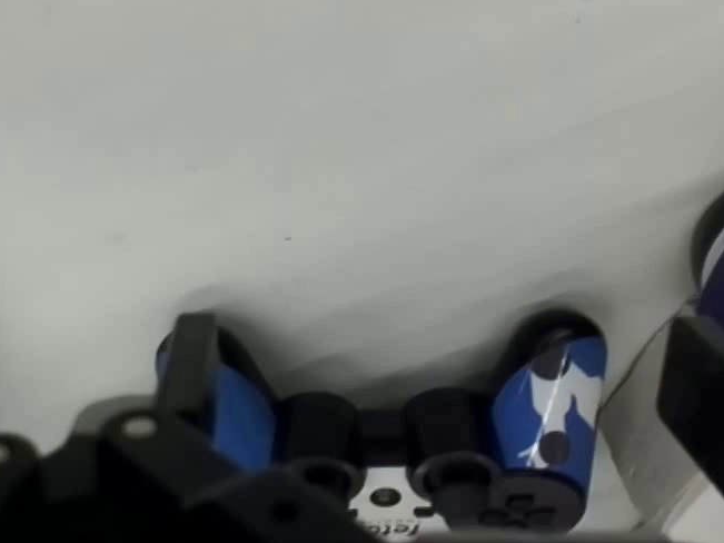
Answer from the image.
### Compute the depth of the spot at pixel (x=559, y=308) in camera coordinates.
~29.3 centimeters

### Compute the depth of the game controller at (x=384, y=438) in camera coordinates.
~27.5 centimeters

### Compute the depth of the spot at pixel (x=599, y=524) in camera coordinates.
~34.0 centimeters

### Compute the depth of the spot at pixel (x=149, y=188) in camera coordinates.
~26.1 centimeters

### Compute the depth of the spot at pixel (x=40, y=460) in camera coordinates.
~10.8 centimeters

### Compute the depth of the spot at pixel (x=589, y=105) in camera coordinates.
~25.6 centimeters

